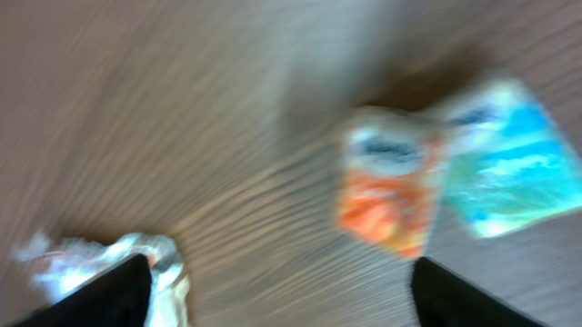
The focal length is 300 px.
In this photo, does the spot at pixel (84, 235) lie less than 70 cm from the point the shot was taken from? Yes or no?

yes

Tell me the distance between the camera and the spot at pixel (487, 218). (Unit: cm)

It's roughly 15.4 cm from the lens.

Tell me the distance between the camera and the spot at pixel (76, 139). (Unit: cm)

It's 24.0 cm away.

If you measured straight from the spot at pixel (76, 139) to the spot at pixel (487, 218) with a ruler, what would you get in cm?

approx 29.5 cm

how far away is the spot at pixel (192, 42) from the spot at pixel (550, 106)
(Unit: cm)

About 20.4 cm.

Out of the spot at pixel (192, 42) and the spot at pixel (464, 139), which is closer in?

The spot at pixel (464, 139), I think.

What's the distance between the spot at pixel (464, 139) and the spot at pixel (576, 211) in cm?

I'd say 9.7 cm.

